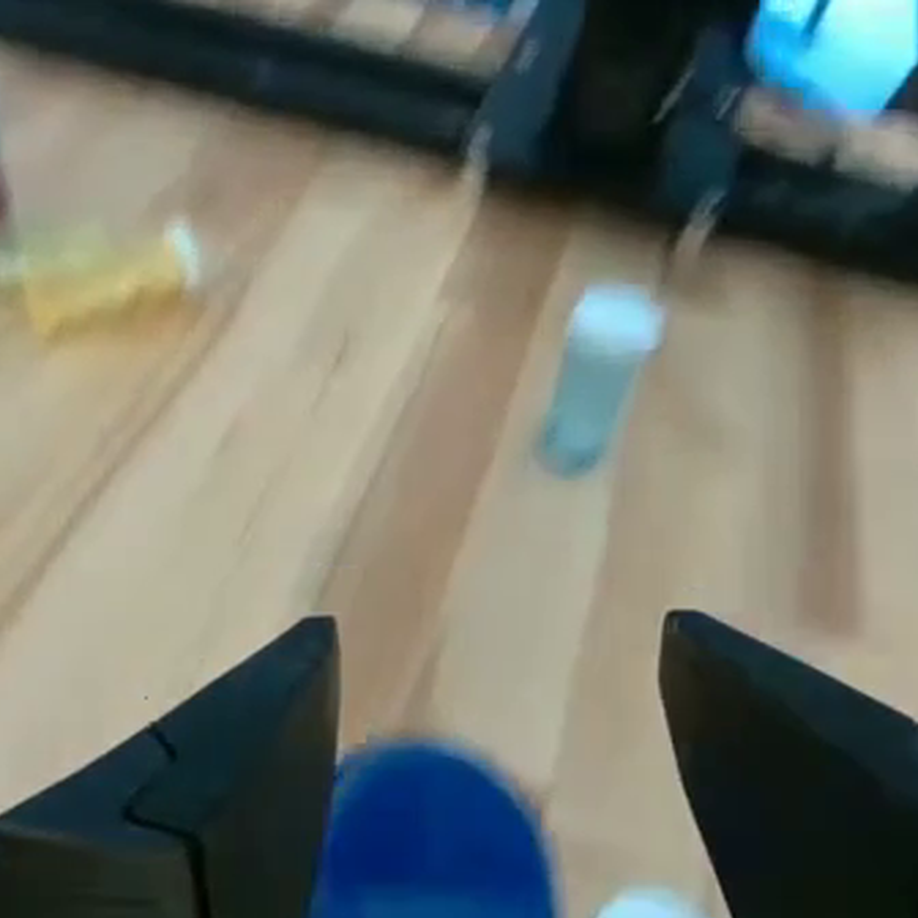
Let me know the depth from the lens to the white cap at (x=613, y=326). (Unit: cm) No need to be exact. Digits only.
27
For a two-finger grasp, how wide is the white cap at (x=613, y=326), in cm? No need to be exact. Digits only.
3
